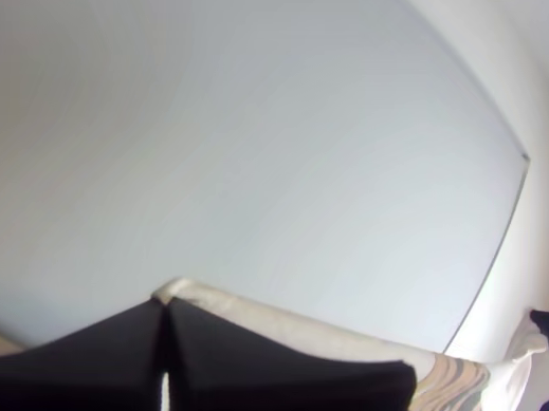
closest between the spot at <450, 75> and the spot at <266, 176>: spot at <266, 176>
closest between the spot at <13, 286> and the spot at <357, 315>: spot at <13, 286>
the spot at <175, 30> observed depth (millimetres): 714
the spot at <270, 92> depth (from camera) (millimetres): 809
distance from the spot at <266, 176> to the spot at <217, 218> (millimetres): 145
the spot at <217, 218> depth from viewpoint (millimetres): 804
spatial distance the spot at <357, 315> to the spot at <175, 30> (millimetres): 863
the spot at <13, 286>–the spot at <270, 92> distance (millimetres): 745
